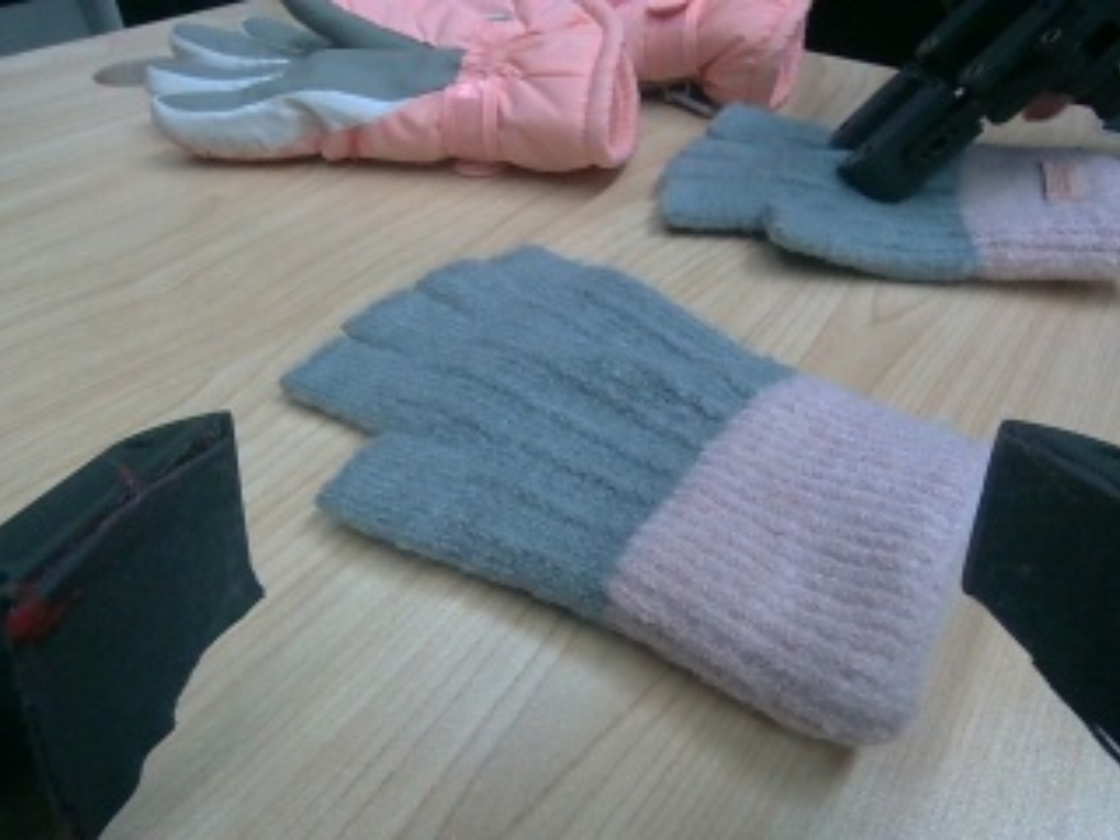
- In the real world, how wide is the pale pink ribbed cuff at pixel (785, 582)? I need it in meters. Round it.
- about 0.05 meters
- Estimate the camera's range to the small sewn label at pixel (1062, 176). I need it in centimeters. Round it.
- about 25 centimeters
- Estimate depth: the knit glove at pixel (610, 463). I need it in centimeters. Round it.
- about 16 centimeters
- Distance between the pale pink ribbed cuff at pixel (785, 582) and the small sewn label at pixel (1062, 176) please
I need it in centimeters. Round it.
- about 21 centimeters
